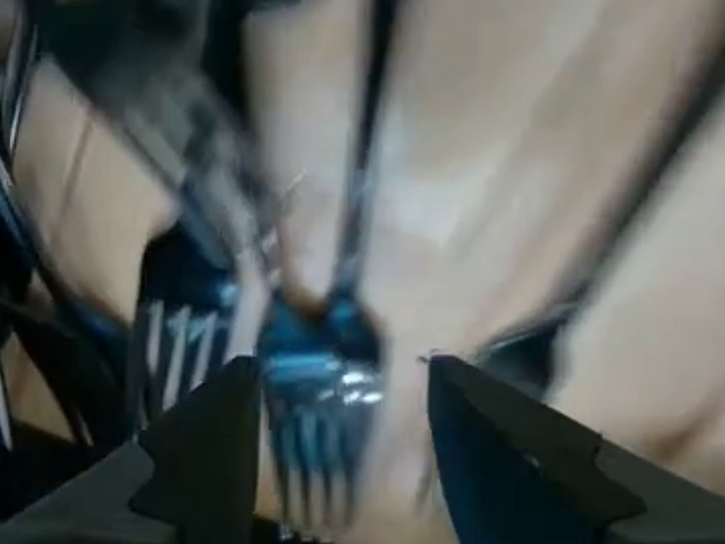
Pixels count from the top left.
Along the camera's viewing axis, point (294, 339) is 17.1 cm out.
The actual distance between point (70, 9) and point (74, 365) is close to 9.4 cm.
The camera's distance to point (381, 82) comes out to 13.5 cm.
The camera depth at point (47, 477) is 18.2 cm.
Between point (74, 365) and point (618, 82), the one that comes first in depth is point (618, 82).
The range from the camera to point (723, 304) is 16.1 cm.
From where the picture was taken, point (70, 9) is about 12.5 cm away.
